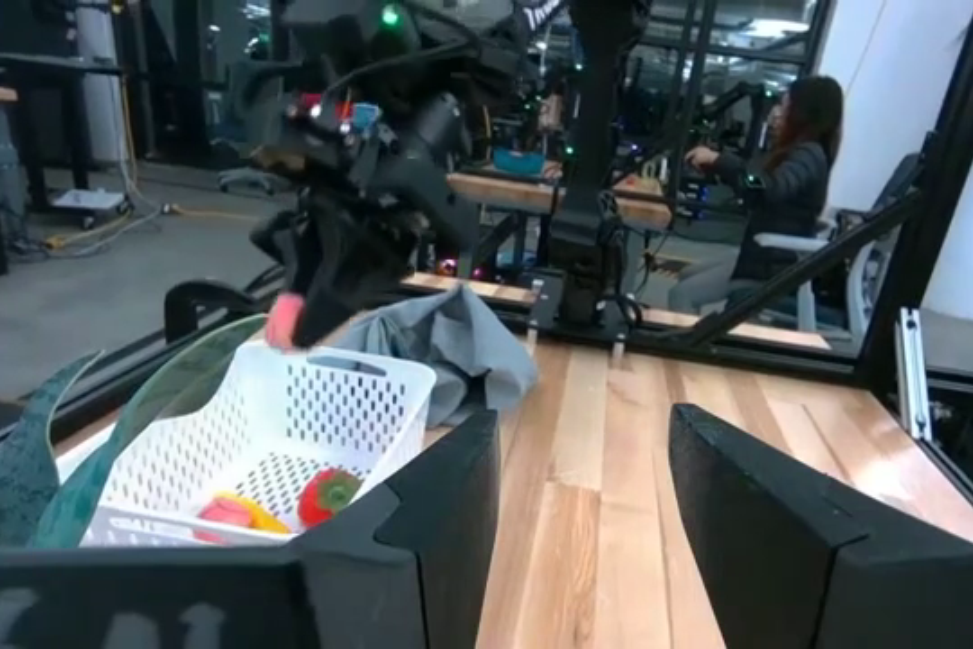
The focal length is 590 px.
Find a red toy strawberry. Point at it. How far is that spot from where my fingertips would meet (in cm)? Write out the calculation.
Where the fingertips would meet: at (582, 431), depth ≈ 11.0 cm
Red toy strawberry: at (332, 487), depth ≈ 36.6 cm
Ahead = object depth − fingertip depth = 36.6 − 11.0 = 25.6 cm
Right of the fingertips ≈ -13.4 cm
Down from the fingertips ≈ 8.0 cm
Distance = √(ahead² + right² + down²) = √(25.6² + (-13.4)² + 8.0²) = 30.0 cm
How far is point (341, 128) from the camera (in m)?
0.31
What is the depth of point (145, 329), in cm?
257.6
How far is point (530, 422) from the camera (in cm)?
54.1
